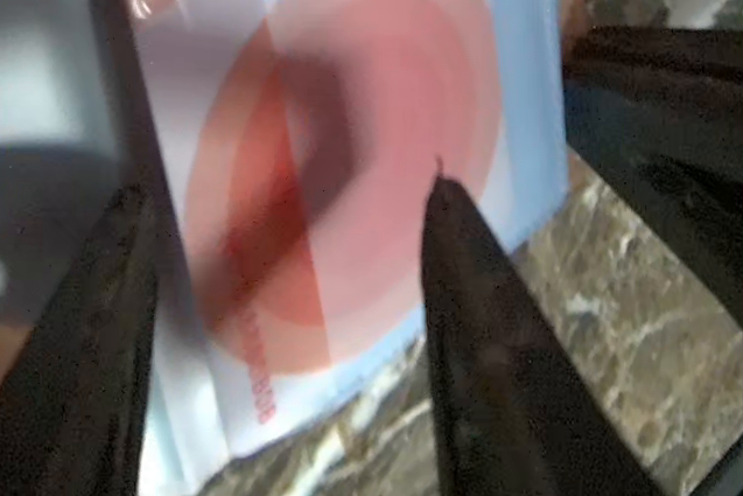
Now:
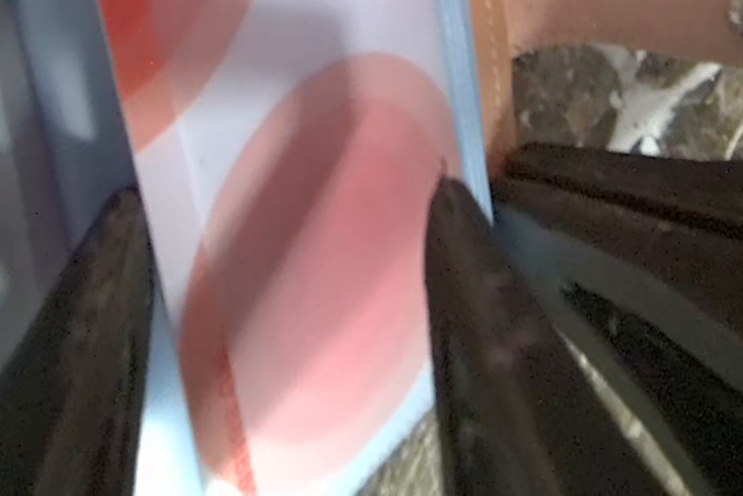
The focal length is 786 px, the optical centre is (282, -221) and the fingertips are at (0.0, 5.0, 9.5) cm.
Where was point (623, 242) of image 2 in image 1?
[716, 107]
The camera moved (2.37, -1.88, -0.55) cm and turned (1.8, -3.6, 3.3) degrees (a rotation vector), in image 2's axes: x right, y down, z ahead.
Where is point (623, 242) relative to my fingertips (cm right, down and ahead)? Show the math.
In image 1: (716, 107)
Lens distortion: small
Corrected for the turn = (716, 107) rotated by (-1.8, 3.6, -3.3) degrees = (810, 121)
Parallax in x = 810 − 623 = 187 px
Pixels from centre = 810 − 282 = 528 px
Depth = (focal length × move right − pixels from centre × move ahead) ÷ parallax = (786 × 2.37 − 528 × (-0.55)) ÷ 187 = (1862.82 − (-290.4)) ÷ 187 = 2153.22 ÷ 187 = 11.5 cm
Right of the camera ≈ 5.0 cm
Down from the camera ≈ 6.4 cm
From the fingertips = (right, down, depth) − fingertips = (5.0, 6.4, 11.5) − (0.0, 5.0, 9.5) = (5.0, 1.4, 2.0) cm
Between the fingers? no
